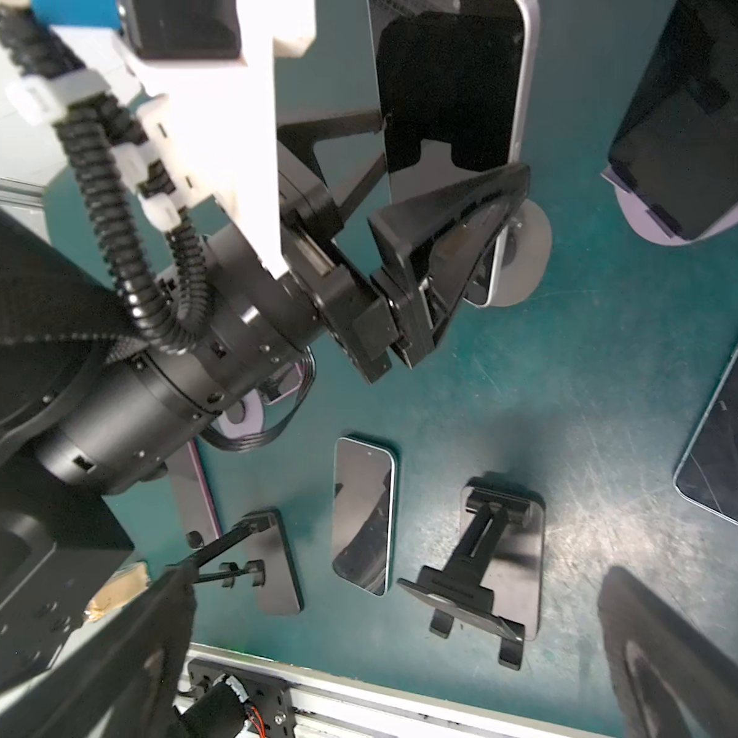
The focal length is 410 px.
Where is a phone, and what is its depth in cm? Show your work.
Position in the image: (365, 465)
Endpoints: (360, 587), (366, 442)
Size in the image = sqrt((366 - 360)^2 + (587 - 442)^2) = 145 px
Real size ≈ 14.8 cm
Depth = focal length * real size / size in the image = 410 * 14.8 / 145 = 41.8 cm
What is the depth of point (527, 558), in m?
0.343
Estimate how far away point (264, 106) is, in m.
0.108
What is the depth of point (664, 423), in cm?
29.4
